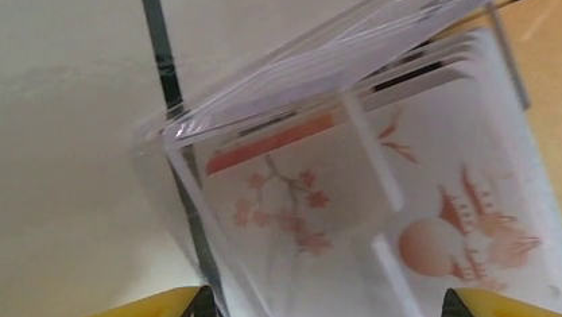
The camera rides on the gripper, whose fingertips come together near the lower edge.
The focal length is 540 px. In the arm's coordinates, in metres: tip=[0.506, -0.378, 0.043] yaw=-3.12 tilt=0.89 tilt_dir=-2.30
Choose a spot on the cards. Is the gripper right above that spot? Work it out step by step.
Cards: pixel (458, 209)
Where the gripper would land: (283, 300)
Offset right in the picture ≈ 0.016 m
Offset up in the picture ≈ 0.018 m
Picture right, in the arm's axes = (cos(yaw), sin(yaw)) = (cos(-3.12), sin(-3.12)) = (-1.000, -0.022)
Picture up, in the arm's axes = (-sin(yaw), cos(yaw)) = (0.022, -1.000)
Move = offset right · picture right + offset up · picture up = 0.016 · (-1.000, -0.022) + 0.018 · (0.022, -1.000) = (-0.016, -0.018) m
Target = tip + move = (0.506, -0.378) + (-0.016, -0.018) = (0.490, -0.396) m
Distance to move = √((-0.016)² + (-0.018)²) = 0.024 m
Lined up (within 0.02 m)? 0.024 ≥ 0.02, so no
